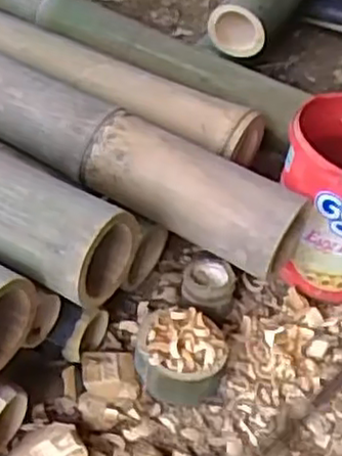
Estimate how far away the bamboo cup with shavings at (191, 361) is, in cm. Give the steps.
Edges: (181, 308), (181, 406)
Actual size ≈ 8.5 cm
Size in pixels = 406 − 308 = 98 px
Focal length ≈ 710 px
Depth = focal length × actual size ÷ size in pixels = 710 × 8.5 ÷ 98 = 61.6 cm
